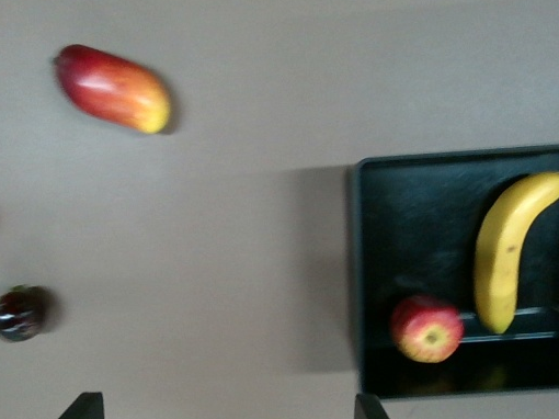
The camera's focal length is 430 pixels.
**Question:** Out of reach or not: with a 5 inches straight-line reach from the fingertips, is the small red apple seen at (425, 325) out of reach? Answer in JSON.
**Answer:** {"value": true}

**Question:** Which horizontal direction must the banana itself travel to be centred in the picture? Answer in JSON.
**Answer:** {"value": "left"}

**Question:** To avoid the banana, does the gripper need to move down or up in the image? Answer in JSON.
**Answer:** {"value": "down"}

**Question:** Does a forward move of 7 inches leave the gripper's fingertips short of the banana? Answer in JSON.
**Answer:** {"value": true}

